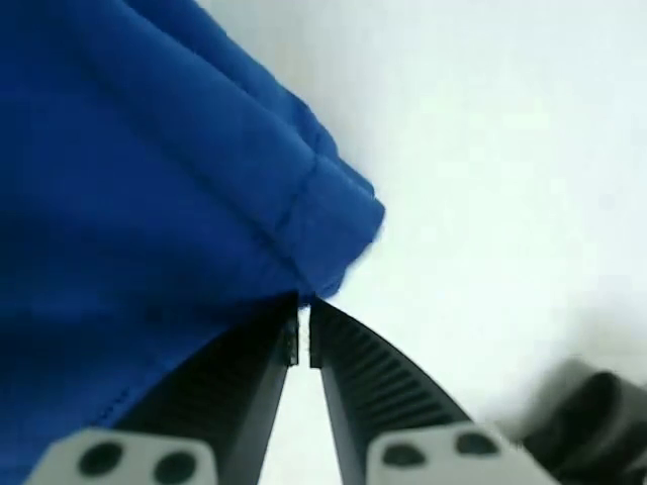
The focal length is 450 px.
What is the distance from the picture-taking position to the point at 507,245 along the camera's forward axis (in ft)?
0.453

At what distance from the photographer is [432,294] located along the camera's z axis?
0.138 meters

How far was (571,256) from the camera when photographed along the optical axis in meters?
0.142

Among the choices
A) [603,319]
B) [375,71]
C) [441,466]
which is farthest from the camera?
[603,319]

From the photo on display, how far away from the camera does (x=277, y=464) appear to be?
0.143 m

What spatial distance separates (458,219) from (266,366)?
7.0cm

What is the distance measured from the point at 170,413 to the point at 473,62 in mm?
114

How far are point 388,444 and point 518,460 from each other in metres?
0.020

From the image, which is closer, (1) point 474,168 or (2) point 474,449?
(2) point 474,449

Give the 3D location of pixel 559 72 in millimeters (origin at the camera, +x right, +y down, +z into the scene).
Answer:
(64, -48, 129)

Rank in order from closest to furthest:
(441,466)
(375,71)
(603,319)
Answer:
(441,466)
(375,71)
(603,319)

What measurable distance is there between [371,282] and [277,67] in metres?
0.065

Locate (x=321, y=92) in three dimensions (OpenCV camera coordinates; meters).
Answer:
(-0.003, -0.040, 0.122)

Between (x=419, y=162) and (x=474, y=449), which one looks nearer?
(x=474, y=449)

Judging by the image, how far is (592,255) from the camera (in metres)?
0.143

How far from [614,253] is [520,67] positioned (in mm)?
66

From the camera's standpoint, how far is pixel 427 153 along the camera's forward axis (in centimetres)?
12.9

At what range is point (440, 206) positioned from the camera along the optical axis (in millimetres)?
133

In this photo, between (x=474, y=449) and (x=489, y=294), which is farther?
(x=489, y=294)

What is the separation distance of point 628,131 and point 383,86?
0.076 metres

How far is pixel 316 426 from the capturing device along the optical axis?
142 mm

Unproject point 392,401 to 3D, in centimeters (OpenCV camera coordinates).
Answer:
(1.2, 3.1, 9.0)

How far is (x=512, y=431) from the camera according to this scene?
0.500ft
